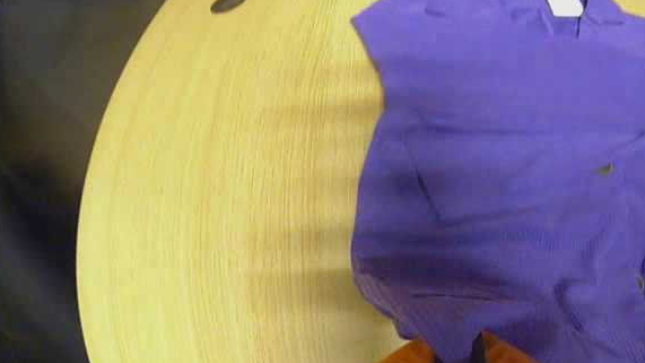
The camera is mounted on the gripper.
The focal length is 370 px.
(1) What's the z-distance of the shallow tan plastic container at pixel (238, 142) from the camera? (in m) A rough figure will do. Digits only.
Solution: no shallow tan plastic container in this image
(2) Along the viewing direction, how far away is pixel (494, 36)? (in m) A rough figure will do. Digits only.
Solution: 0.33
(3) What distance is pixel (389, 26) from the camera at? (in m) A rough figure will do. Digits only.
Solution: 0.35
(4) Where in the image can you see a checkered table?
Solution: checkered table not visible
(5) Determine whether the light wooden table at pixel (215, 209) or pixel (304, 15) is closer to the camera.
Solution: light wooden table at pixel (215, 209)
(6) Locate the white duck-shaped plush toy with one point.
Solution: not in view
